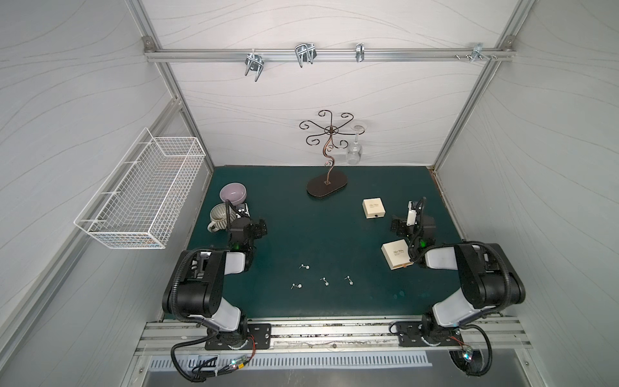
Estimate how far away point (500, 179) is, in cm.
85.1
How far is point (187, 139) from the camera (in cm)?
77.5
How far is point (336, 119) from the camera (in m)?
0.984
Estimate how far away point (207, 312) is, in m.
0.448
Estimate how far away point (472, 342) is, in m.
0.761
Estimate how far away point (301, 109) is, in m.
1.006
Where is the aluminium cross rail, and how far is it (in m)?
(322, 54), 0.809 m
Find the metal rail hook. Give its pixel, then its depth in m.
(359, 54), 0.802 m
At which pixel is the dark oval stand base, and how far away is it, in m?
(321, 185), 1.143 m
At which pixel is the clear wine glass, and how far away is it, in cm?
(355, 150), 98.3 cm
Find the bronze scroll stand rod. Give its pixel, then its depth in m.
(333, 164), 1.076 m
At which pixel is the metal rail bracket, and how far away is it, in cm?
(477, 51), 78.7 cm
